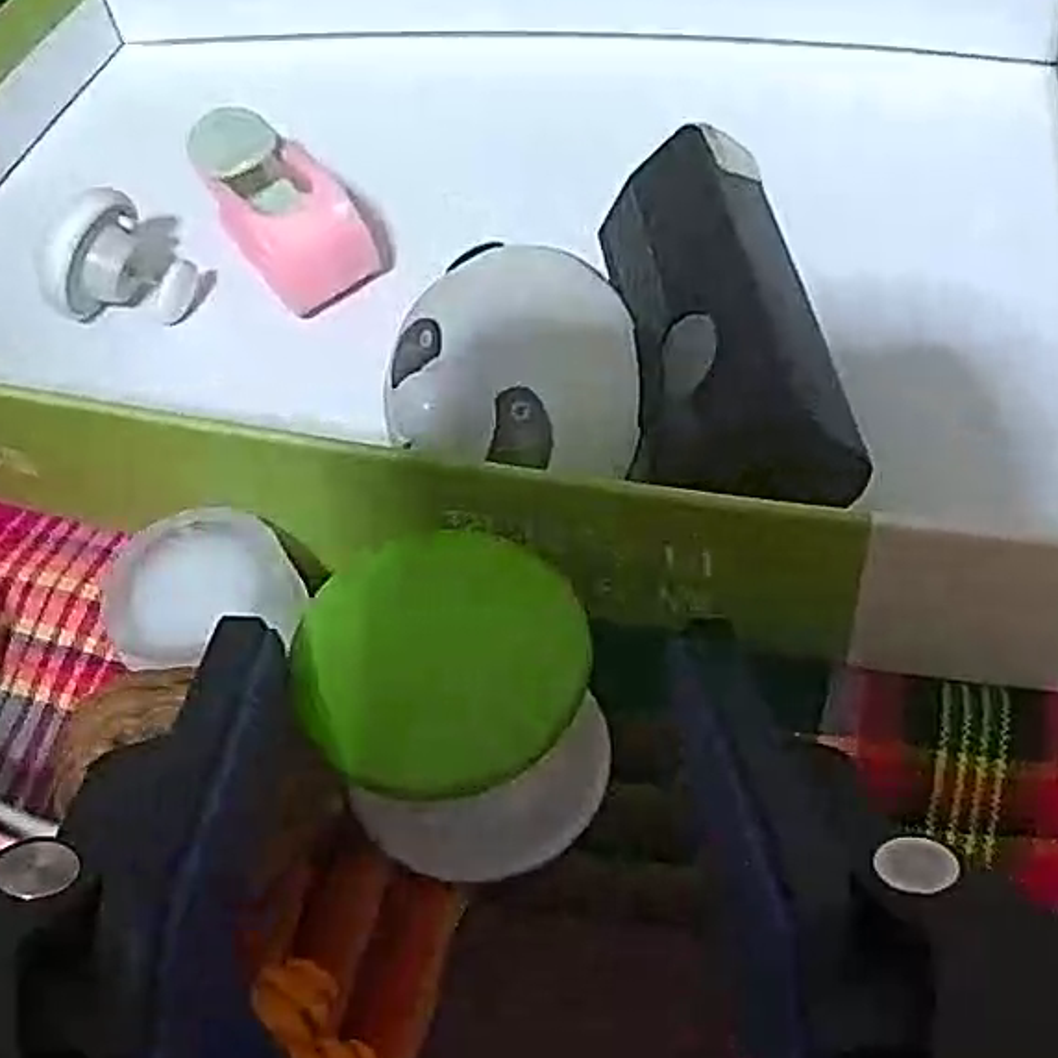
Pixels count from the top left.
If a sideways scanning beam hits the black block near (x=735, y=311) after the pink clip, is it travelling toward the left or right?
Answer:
right
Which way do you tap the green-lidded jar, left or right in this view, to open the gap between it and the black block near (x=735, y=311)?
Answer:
left
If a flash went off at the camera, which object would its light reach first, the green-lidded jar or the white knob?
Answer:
the green-lidded jar
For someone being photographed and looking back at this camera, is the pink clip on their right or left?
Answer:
right
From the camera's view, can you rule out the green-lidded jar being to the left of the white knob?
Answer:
yes
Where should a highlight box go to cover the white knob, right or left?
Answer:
left
